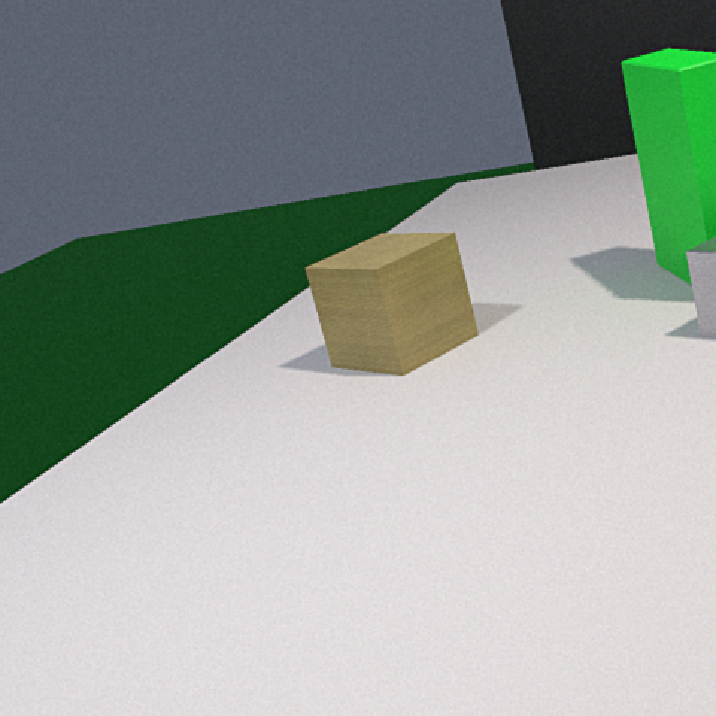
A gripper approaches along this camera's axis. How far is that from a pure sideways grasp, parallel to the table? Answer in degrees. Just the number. 17
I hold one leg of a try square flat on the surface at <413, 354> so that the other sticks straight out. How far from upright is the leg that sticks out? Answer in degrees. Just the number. 90
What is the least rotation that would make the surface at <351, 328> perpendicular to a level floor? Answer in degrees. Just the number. 0
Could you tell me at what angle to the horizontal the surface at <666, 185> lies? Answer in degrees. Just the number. 90
